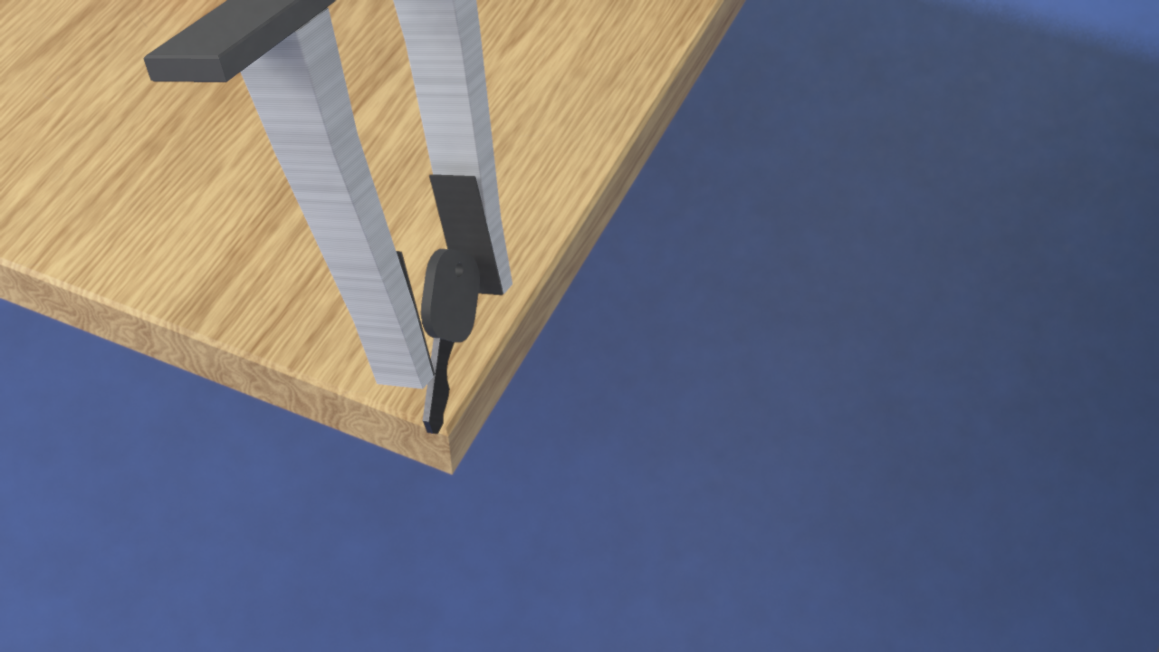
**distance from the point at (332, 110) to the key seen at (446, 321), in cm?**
Approximately 8.5 cm.

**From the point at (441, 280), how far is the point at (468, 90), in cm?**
Looks like 5.0 cm.

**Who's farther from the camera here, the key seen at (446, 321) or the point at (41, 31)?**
The point at (41, 31) is further away.

